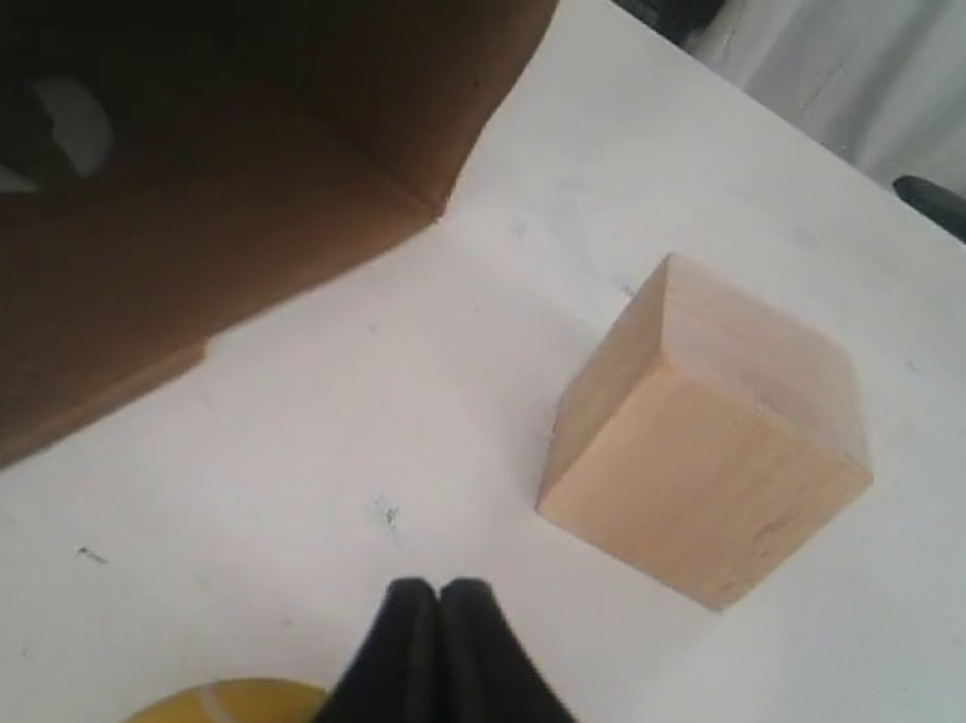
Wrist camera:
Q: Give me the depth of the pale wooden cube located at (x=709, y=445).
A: About 21.7 cm
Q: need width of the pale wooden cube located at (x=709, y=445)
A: About 7.8 cm
